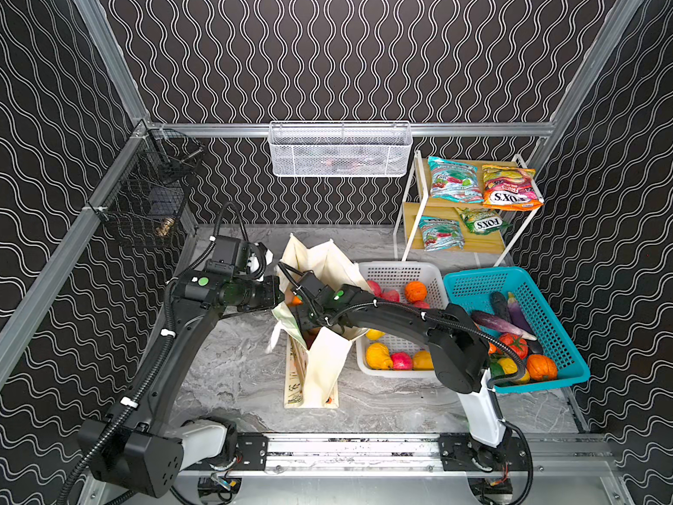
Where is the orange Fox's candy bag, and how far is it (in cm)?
(504, 188), 80.6 cm
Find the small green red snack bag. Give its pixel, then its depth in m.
(437, 233), 0.933 m
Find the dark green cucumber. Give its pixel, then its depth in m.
(502, 306), 0.974 m
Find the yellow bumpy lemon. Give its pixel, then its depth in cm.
(377, 356), 84.7 cm
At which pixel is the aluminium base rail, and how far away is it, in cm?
(287, 454), 77.1 cm
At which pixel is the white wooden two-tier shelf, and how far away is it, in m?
(478, 205), 0.803 m
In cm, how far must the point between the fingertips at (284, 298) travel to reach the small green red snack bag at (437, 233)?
48.6
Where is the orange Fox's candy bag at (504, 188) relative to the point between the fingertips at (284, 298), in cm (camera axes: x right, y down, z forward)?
54.5, -27.0, 4.8
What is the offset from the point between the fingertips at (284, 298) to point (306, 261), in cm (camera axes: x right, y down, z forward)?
4.8, -8.7, 7.9
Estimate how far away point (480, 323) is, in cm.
95.0
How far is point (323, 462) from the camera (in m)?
0.750
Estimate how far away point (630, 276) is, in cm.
69.5
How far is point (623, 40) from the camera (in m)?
0.746
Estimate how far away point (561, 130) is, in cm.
93.1
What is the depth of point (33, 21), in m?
0.592
